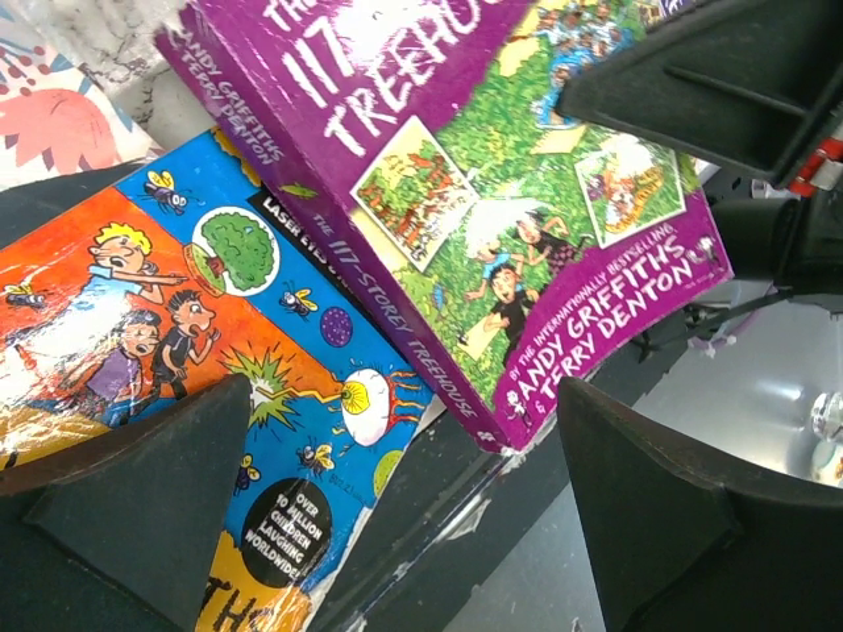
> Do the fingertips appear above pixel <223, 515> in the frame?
Yes.
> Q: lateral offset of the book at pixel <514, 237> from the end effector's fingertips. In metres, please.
Maybe 0.041 m to the right.
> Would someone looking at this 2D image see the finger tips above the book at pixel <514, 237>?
No.
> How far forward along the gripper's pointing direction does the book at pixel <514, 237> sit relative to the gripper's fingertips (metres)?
Approx. 0.072 m.
